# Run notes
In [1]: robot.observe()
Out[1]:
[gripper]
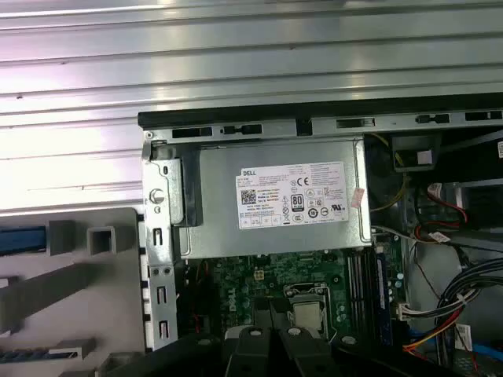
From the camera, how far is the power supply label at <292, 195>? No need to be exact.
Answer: around 22 centimetres
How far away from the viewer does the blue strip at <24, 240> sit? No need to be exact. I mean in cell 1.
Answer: around 30 centimetres
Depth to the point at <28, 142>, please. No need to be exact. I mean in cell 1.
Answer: around 38 centimetres
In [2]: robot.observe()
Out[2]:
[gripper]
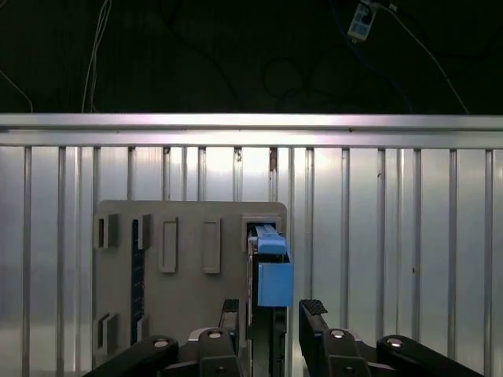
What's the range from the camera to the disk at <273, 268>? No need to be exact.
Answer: around 19 centimetres
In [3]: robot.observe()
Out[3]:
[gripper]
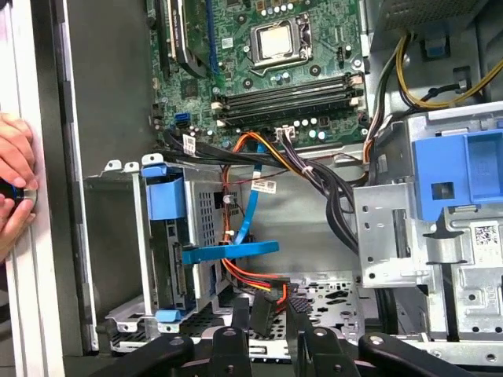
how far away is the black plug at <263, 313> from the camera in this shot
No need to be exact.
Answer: around 19 centimetres
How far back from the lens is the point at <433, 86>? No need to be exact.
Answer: around 31 centimetres
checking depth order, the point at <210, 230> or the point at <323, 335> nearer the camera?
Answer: the point at <323, 335>
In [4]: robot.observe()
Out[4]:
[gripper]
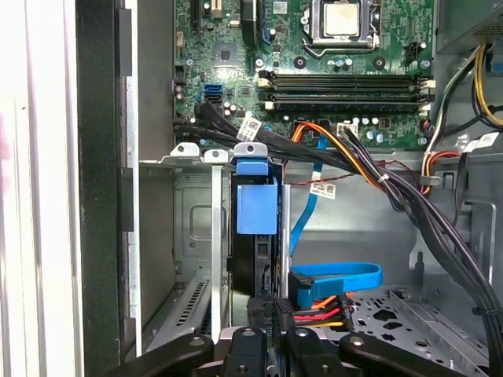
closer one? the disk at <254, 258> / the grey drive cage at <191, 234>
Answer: the disk
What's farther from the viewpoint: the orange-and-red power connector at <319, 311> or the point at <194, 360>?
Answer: the orange-and-red power connector at <319, 311>
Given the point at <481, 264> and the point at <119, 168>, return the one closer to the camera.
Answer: the point at <119, 168>
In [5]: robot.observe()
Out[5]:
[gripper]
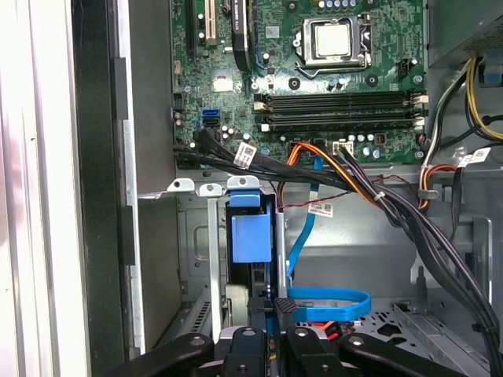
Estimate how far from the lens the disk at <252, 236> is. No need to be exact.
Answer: around 17 centimetres
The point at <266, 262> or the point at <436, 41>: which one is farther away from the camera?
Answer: the point at <436, 41>
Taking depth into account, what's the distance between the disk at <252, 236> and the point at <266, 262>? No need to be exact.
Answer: around 2 centimetres
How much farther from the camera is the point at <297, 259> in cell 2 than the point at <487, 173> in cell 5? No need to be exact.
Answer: 13 centimetres
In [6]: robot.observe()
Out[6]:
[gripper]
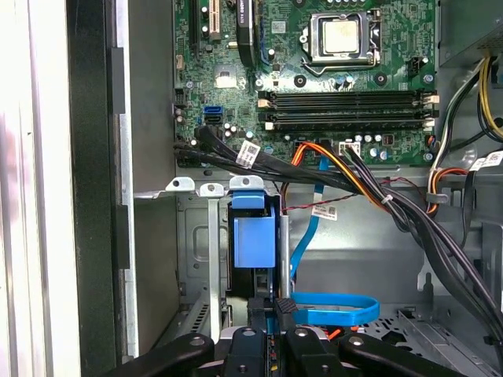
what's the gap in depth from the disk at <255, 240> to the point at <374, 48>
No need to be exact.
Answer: around 13 centimetres
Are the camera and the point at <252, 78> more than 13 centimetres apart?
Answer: yes
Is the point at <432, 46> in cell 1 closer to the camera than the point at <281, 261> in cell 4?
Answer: no
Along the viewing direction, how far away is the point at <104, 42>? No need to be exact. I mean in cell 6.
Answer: around 14 centimetres
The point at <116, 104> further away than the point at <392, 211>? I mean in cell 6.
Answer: no
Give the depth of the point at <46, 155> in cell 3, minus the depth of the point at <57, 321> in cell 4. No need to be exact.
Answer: -11 centimetres
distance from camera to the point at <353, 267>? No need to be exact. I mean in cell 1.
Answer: around 36 centimetres
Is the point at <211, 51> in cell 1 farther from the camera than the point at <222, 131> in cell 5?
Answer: yes
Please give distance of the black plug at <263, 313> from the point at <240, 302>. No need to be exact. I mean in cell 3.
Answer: around 5 centimetres
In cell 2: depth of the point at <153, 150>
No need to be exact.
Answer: around 35 centimetres
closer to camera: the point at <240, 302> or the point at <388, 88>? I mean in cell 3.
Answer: the point at <240, 302>
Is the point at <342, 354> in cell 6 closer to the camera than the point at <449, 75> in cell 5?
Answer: yes
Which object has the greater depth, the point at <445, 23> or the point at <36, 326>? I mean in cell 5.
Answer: the point at <36, 326>
